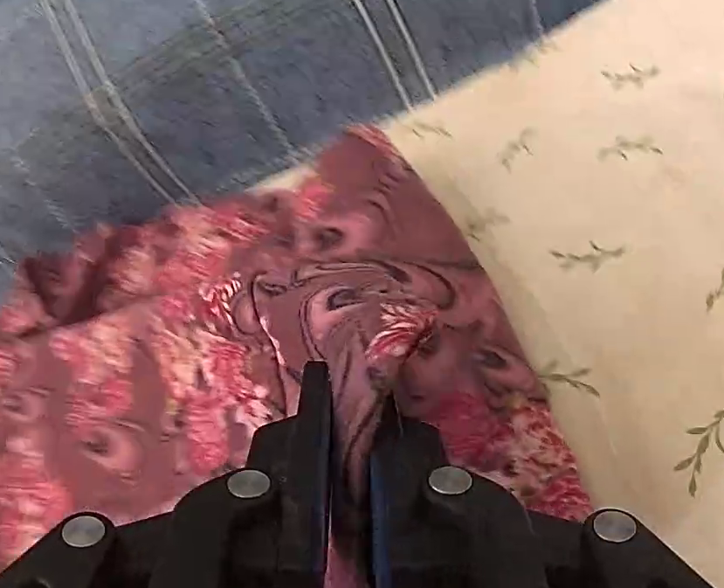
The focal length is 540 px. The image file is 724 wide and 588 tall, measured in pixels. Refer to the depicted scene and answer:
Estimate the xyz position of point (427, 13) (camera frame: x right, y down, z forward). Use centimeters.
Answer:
(3.3, -13.4, 23.3)

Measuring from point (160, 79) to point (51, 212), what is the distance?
11.6cm

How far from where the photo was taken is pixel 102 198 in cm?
29.1

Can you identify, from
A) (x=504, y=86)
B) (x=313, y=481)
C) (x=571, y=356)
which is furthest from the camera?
(x=504, y=86)

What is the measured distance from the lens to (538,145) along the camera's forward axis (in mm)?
235

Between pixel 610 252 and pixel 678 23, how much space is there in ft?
0.43

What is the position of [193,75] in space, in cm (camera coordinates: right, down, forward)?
(-8.6, -11.0, 24.8)

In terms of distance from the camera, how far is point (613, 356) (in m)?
0.18

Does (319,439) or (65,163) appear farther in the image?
(65,163)

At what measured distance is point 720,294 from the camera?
0.17 metres

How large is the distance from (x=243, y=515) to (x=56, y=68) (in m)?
0.26

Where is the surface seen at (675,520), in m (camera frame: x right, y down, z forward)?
(0.099, 0.074, 0.139)

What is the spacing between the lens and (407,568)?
72mm

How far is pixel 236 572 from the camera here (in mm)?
71

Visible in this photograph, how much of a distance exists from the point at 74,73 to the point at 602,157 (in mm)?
267

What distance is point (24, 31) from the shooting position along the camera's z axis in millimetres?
219

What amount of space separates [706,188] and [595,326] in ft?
0.25

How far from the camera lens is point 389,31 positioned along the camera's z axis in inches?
9.45

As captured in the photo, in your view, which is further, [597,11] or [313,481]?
[597,11]

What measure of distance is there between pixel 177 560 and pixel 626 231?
0.20 metres

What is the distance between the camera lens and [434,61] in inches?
9.89

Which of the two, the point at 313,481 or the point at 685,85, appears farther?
the point at 685,85

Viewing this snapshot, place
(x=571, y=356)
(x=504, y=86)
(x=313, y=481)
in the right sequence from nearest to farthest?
(x=313, y=481), (x=571, y=356), (x=504, y=86)
